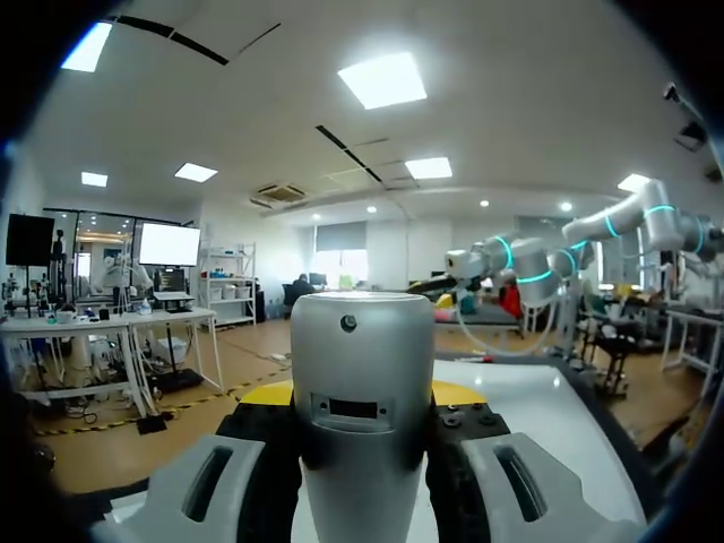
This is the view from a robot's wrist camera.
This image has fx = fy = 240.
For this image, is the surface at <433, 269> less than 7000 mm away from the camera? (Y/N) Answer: Y.
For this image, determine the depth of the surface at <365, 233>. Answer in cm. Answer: 542.1
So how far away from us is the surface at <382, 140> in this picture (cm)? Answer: 249.3
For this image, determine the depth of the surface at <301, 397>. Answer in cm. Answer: 7.8
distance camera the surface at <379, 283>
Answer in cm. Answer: 531.5
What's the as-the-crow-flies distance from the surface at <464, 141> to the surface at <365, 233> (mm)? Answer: 3355
